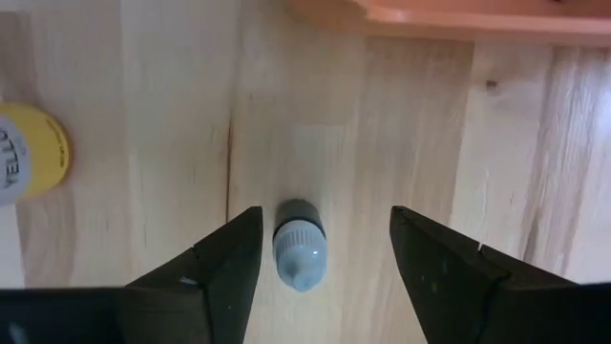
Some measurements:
How far sideways must you move the gripper to be aligned with the orange tray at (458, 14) in inches? Reply in plain English.
Answer:
It comes to 0.9 inches to the right.
How far is the yellow-capped bottle at (28, 163) laterally from where the fingertips are in inches? Reply in plain English.
Answer:
3.9 inches to the left, roughly.
What's the lateral misalignment of the small grey-capped bottle at (298, 242) relative to the jaws in inches? Reply in plain English.
Answer:
It's 0.5 inches to the left.
